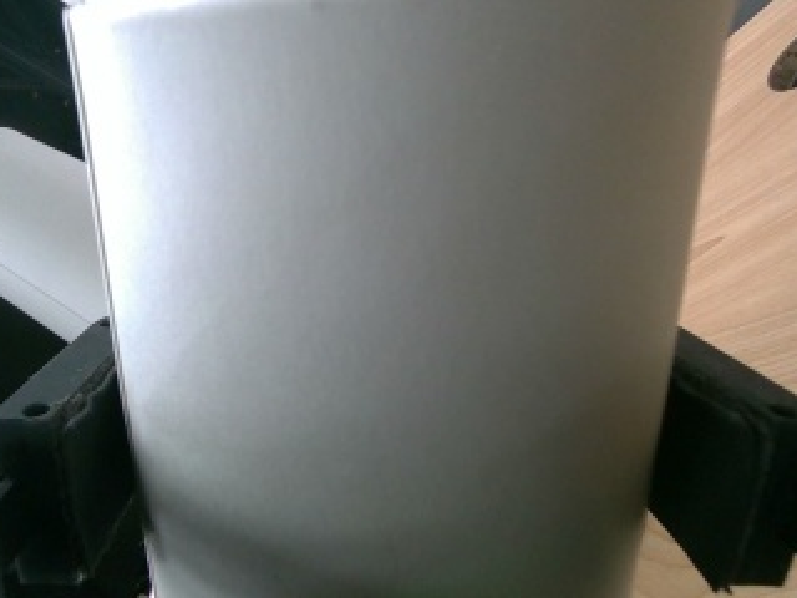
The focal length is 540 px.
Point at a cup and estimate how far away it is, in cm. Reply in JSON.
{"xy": [402, 310], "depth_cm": 5.2}
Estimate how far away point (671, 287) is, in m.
0.060
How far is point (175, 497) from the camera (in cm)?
6.7
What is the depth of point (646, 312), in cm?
5.9
